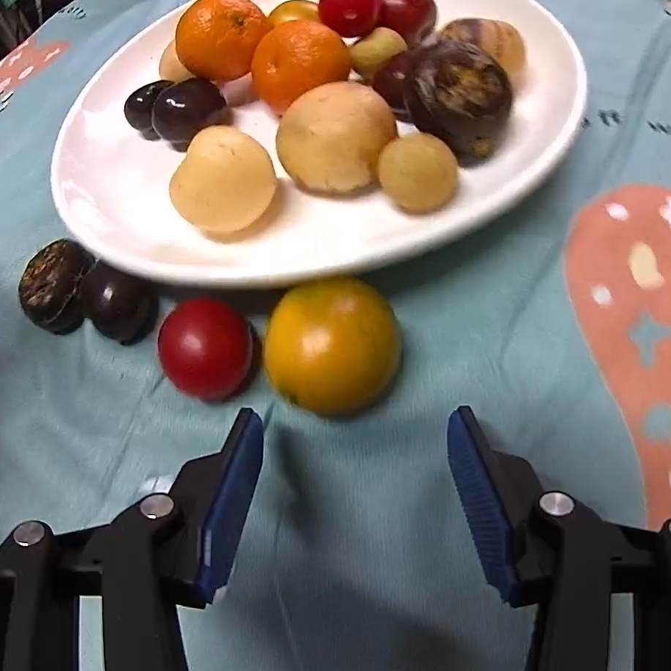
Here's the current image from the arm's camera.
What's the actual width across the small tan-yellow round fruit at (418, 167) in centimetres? 2.8 cm
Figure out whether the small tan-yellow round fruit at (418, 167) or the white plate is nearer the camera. the small tan-yellow round fruit
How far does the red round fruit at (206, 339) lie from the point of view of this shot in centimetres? 12.8 cm
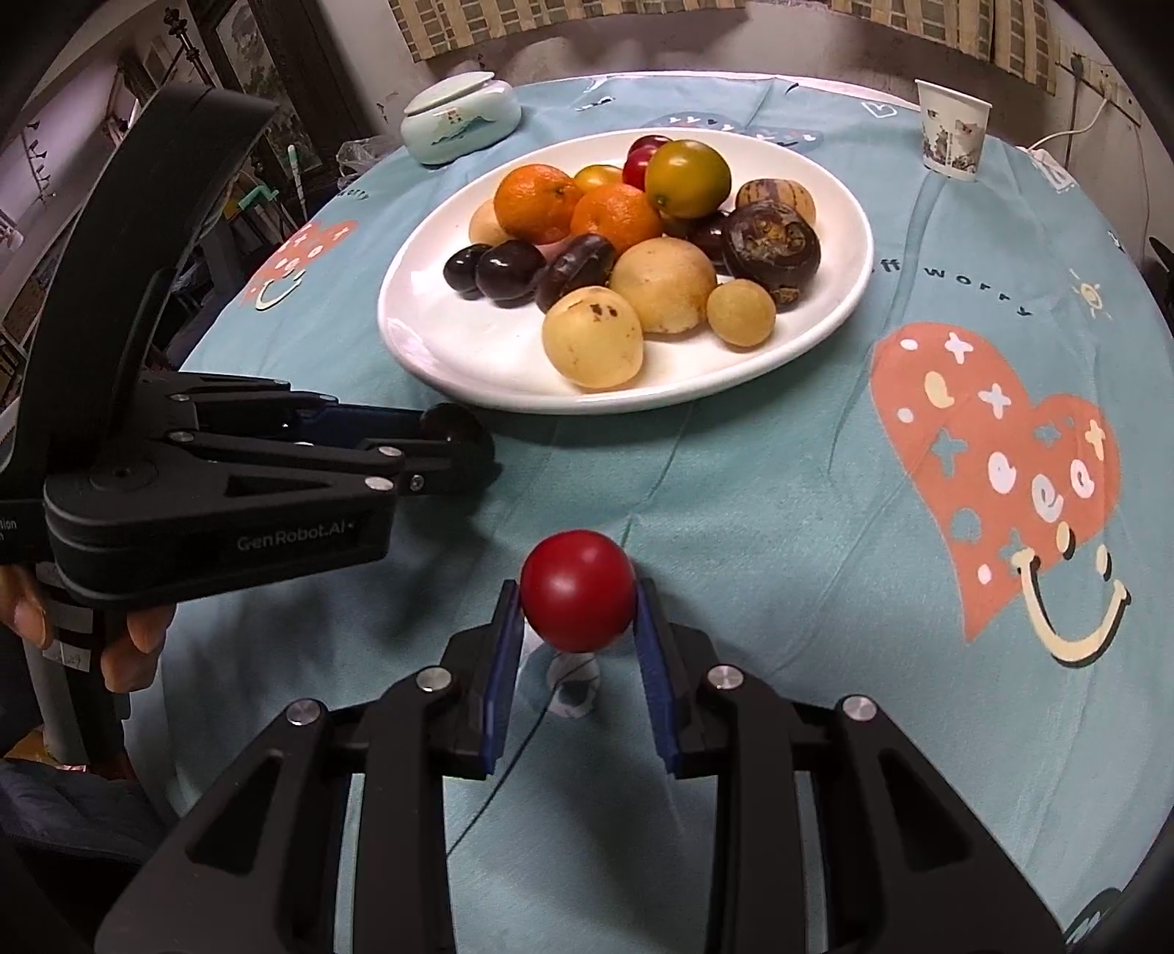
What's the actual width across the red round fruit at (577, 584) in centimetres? 3.0 cm
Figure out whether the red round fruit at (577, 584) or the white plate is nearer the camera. the red round fruit
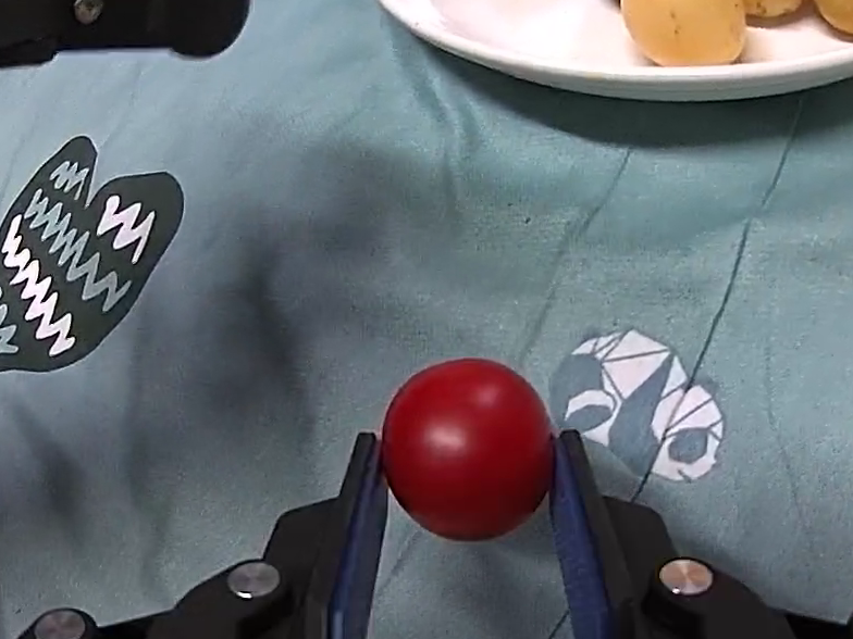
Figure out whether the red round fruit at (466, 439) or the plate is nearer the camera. the red round fruit
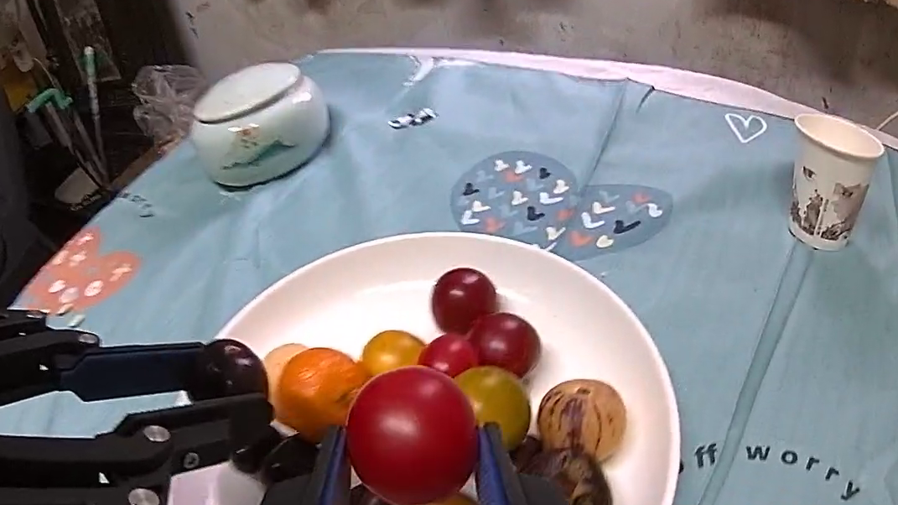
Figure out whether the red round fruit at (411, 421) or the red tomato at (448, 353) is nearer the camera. the red round fruit
